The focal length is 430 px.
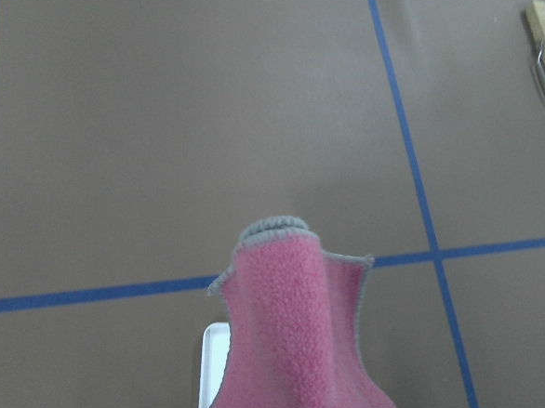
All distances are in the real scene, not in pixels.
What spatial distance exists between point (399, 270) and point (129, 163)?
29.7cm

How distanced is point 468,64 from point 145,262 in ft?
1.671

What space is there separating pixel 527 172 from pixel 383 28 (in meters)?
0.268

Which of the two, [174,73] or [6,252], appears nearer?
[6,252]

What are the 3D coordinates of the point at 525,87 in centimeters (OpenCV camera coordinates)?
(36.6, -16.8, 62.1)

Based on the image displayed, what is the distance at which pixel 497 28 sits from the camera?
63.8 centimetres

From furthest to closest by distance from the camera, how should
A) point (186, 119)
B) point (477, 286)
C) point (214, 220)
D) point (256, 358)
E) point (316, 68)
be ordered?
1. point (316, 68)
2. point (477, 286)
3. point (186, 119)
4. point (214, 220)
5. point (256, 358)

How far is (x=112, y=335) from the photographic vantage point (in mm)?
355

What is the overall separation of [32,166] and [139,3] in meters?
0.219

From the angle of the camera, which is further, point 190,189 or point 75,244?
point 190,189

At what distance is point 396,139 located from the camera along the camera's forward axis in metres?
0.520

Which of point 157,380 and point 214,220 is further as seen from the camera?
point 214,220

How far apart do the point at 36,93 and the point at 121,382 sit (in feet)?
0.898

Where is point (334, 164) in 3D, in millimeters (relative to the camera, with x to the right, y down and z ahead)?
(69, -45, 485)

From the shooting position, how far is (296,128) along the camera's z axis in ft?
1.593

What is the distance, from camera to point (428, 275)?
469 millimetres

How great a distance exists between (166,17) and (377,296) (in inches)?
14.90

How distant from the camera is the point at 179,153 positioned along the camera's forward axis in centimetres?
43.1

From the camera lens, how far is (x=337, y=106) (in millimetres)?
515

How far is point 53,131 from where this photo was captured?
401 mm

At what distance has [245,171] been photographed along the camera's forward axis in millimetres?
447

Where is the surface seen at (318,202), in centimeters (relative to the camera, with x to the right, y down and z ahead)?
(4.9, -0.2, 46.0)

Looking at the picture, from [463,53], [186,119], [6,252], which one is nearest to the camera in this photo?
[6,252]
